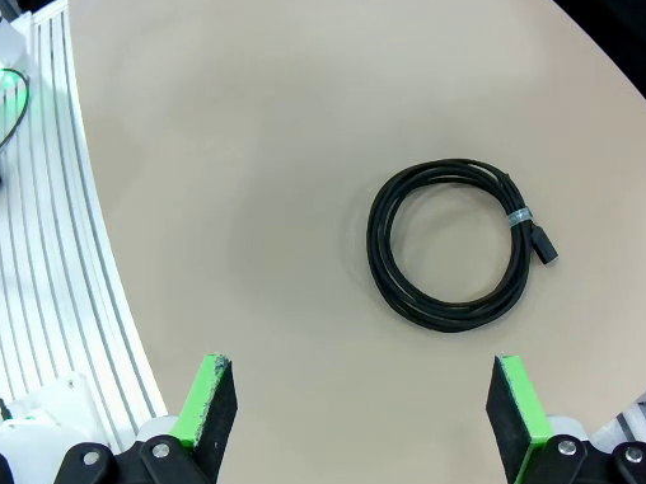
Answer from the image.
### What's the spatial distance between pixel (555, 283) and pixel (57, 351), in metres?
0.593 metres.

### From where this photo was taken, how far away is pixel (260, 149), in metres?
0.439 metres.

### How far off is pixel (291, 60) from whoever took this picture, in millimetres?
477 millimetres.

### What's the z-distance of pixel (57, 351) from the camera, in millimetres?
534 millimetres.

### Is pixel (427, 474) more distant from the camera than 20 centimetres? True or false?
True.

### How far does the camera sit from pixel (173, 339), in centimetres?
37.9 centimetres.

